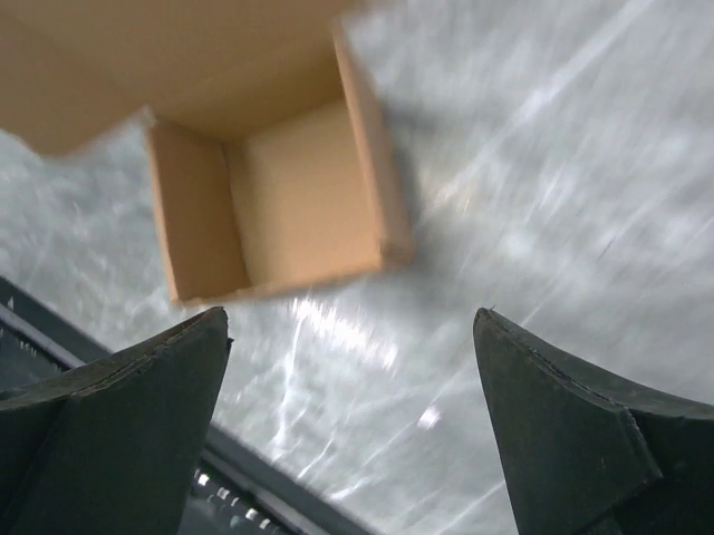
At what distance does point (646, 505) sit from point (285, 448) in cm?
23.1

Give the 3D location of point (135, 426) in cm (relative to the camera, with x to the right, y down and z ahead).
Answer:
(-4.8, 3.4, 9.0)

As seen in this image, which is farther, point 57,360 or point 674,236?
point 57,360

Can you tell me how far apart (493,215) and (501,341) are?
122mm

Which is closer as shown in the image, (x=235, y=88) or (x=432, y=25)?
(x=235, y=88)

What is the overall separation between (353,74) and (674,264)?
172mm

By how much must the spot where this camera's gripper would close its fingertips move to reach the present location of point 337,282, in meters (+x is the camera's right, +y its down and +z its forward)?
(-0.011, -0.008, 0.105)

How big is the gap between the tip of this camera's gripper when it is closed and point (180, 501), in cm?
7.1

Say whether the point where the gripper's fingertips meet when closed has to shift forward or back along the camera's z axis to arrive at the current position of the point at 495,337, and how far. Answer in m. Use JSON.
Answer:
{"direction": "back", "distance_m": 0.024}

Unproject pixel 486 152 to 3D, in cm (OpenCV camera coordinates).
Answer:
(6.4, -6.0, 23.1)

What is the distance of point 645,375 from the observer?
202mm

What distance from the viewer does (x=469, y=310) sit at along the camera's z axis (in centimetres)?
23.0

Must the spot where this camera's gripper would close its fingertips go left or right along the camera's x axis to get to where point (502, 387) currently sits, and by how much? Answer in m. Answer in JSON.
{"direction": "right", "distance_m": 0.042}

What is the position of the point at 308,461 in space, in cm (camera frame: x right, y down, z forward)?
(-3.3, 11.6, 25.6)

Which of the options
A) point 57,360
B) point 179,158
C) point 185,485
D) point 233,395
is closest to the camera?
point 185,485

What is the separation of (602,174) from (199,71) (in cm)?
19.9

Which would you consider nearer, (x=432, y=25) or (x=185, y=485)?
(x=185, y=485)

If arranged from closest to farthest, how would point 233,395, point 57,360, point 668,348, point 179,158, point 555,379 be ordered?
1. point 555,379
2. point 668,348
3. point 179,158
4. point 233,395
5. point 57,360

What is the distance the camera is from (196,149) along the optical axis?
258 mm

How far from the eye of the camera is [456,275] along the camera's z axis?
0.233m

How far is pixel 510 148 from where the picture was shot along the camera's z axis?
0.227 meters

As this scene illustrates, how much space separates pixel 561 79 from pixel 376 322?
0.159 metres

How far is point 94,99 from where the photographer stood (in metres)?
0.196

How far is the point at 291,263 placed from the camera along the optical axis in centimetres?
26.4

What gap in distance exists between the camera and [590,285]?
212 mm

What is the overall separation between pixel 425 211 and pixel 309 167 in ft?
0.249

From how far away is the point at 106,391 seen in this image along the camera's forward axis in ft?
0.264
